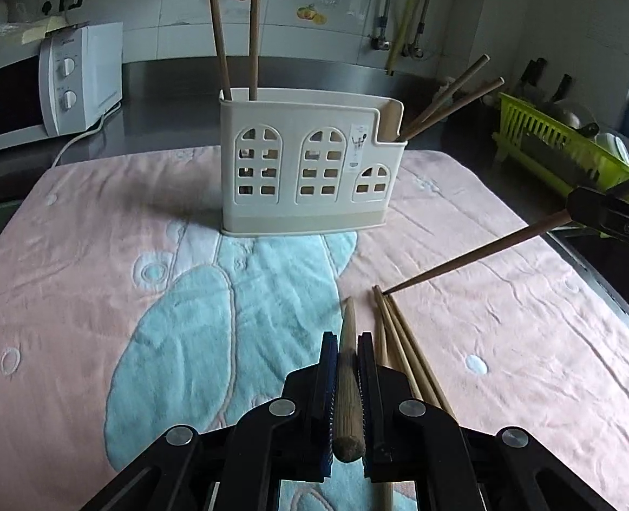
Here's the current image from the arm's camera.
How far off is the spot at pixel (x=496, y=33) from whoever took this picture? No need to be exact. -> Looks like 0.84 meters.
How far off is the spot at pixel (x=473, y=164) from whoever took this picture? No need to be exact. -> Looks like 0.71 meters.
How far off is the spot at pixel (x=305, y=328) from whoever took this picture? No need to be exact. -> Looks like 0.27 meters.
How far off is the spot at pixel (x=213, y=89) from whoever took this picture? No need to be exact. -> Looks like 0.93 meters.
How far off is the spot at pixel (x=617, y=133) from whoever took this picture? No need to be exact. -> Looks like 0.62 meters.
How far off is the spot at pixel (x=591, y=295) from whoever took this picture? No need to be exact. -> Looks like 0.34 meters.
